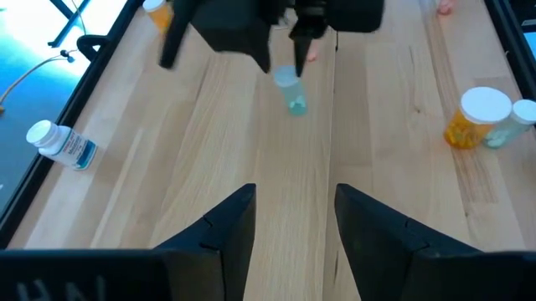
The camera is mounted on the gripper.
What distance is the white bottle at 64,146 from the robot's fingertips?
17.2 inches

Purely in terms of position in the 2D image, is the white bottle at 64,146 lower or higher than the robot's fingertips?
higher

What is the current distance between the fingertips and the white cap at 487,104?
11.3 inches

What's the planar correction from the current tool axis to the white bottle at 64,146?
left 12.7 inches; down 2.9 inches

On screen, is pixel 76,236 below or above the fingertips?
below

